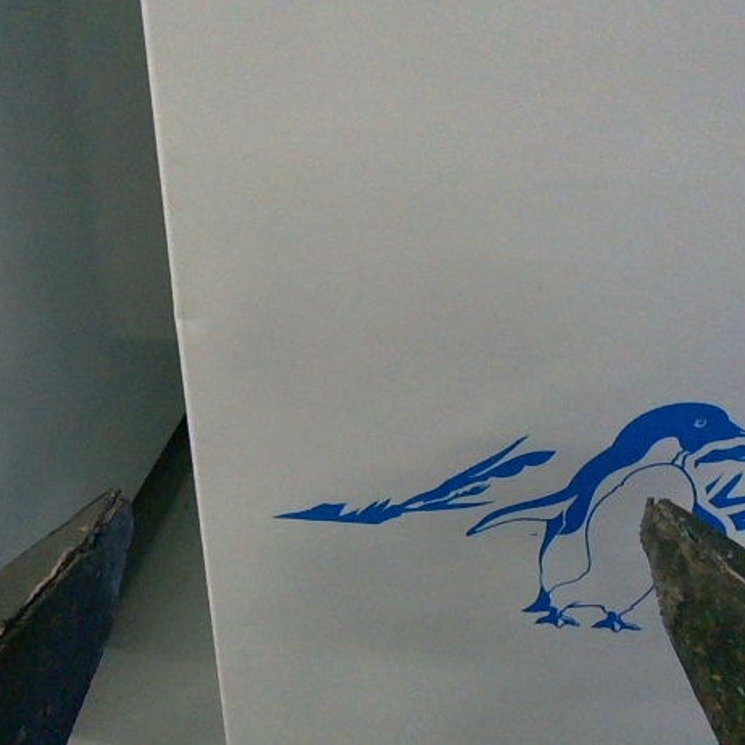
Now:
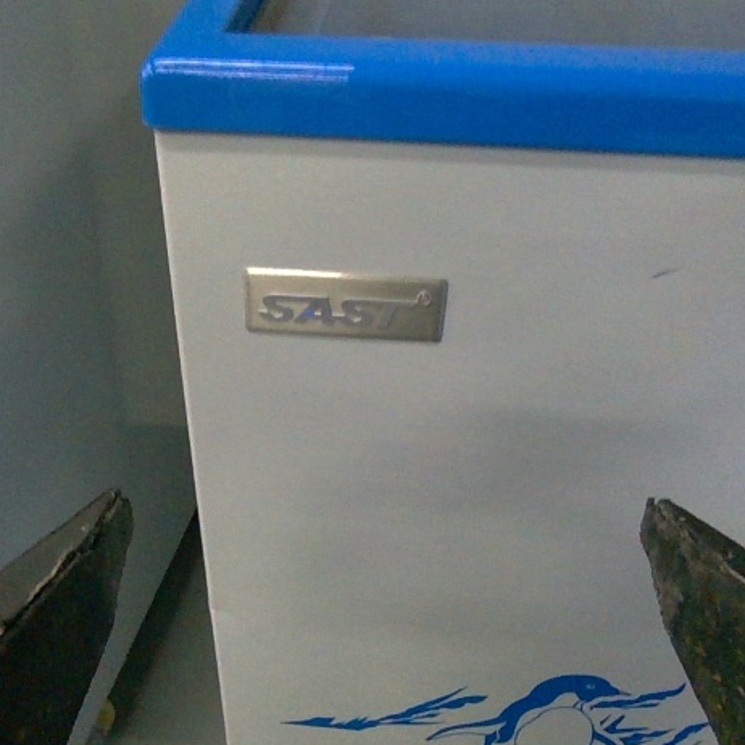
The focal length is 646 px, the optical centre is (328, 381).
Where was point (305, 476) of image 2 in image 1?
[304, 477]
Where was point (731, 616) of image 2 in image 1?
on the gripper
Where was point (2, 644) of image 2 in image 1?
on the gripper
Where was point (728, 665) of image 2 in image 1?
on the gripper
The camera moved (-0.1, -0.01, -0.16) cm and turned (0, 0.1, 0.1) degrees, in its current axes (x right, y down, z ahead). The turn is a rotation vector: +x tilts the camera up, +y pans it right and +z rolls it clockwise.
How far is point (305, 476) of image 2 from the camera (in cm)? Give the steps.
Same point in image 1: (304, 477)
Lens distortion: small
Without the rotation = (304, 477) rotated by (0, -0.1, -0.1) degrees = (303, 477)
Shift in x = 303 - 305 = -2 px, too small to triangulate
Depth: about 27.6 cm
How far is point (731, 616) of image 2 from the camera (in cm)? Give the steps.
Same point in image 1: it moves with the camera, so can't triangulate
Depth: about 8.1 cm
